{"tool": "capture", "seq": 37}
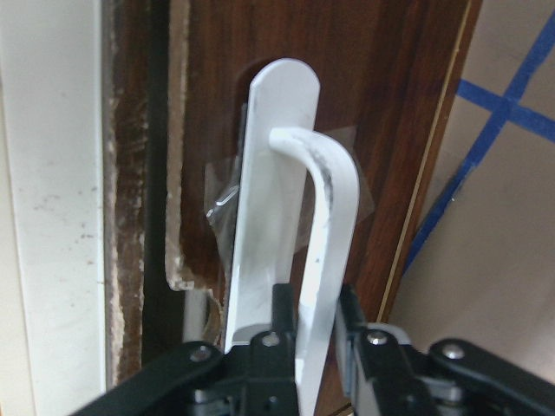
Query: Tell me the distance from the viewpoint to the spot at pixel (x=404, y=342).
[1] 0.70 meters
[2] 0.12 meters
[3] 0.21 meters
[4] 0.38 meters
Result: [2]
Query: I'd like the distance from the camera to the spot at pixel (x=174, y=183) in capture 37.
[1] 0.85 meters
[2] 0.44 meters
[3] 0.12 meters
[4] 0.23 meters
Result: [3]
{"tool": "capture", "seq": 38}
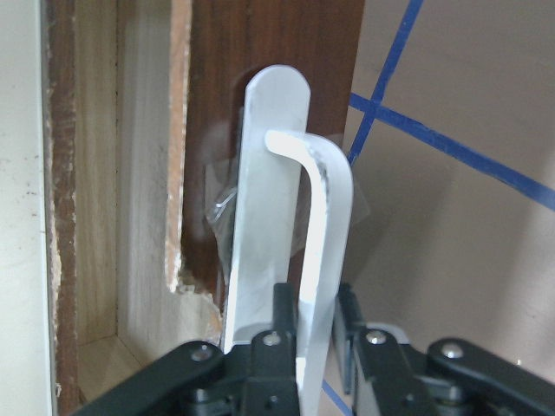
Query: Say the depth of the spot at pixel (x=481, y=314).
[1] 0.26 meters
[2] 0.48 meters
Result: [1]
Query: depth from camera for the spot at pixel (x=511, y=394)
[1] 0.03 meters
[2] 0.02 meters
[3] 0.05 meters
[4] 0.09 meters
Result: [4]
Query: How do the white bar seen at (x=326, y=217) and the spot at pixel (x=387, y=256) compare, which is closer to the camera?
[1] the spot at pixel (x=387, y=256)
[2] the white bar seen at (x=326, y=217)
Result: [2]
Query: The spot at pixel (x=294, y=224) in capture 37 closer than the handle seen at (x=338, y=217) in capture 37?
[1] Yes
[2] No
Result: [2]
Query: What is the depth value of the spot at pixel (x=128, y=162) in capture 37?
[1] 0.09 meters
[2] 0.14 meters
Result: [2]
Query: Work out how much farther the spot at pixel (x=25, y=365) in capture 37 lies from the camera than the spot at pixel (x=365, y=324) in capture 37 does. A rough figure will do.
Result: 0.03 meters
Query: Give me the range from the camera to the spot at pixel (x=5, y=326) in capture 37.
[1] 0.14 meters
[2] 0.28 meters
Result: [1]
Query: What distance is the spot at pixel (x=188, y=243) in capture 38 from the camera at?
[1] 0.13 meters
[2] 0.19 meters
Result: [1]
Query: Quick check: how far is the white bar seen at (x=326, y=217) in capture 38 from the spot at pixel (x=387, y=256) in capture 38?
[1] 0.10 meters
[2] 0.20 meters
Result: [2]
